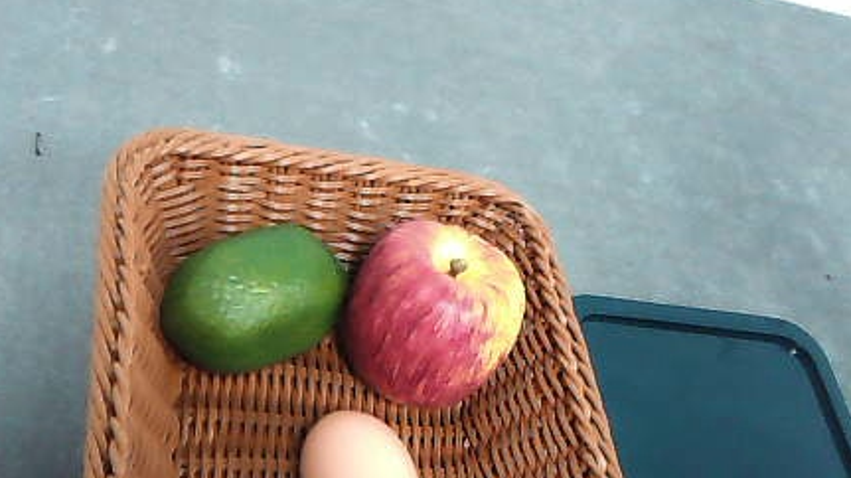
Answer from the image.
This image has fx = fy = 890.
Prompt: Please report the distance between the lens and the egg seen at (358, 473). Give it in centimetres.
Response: 32.9 cm

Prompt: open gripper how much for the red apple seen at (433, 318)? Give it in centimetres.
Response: 6.7 cm

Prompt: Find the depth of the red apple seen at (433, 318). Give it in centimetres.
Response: 34.3 cm

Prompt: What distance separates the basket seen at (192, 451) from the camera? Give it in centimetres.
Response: 35.4 cm

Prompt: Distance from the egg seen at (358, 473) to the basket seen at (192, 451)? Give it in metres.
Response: 0.069 m

